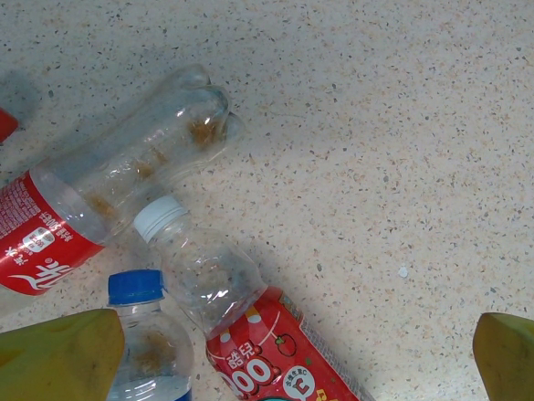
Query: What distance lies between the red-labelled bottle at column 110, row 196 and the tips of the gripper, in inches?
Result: 6.3 in.
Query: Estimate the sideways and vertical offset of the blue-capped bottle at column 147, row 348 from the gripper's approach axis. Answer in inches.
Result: Left: 3.3 in; down: 3.6 in.
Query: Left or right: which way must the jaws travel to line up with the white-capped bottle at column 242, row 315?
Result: Left.
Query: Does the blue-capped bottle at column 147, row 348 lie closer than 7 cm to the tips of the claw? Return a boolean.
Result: False
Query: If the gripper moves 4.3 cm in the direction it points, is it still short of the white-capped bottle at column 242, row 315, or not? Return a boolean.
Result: True
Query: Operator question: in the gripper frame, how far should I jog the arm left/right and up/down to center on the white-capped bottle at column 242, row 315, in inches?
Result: Left: 1.2 in; down: 2.9 in.
